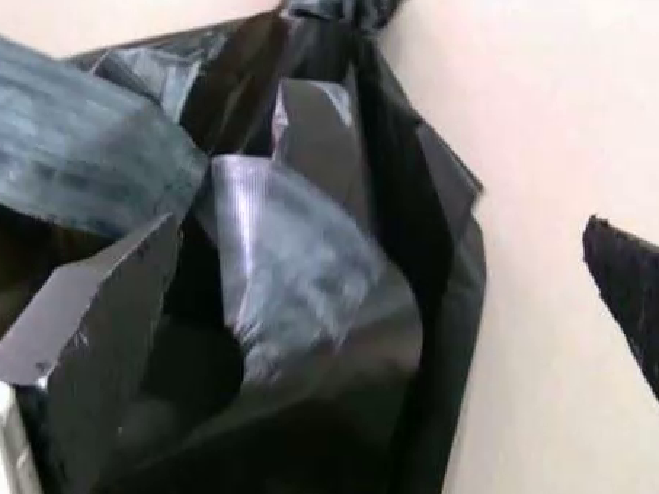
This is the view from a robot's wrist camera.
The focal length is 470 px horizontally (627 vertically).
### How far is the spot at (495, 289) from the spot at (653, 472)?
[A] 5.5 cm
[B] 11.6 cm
B

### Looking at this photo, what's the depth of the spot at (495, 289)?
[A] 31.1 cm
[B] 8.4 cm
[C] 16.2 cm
A

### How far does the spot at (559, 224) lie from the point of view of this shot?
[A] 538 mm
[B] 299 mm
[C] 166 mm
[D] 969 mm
B

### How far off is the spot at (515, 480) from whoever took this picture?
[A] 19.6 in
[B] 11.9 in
B

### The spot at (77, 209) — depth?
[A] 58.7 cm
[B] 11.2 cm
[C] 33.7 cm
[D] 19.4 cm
D

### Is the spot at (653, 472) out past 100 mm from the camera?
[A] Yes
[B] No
A

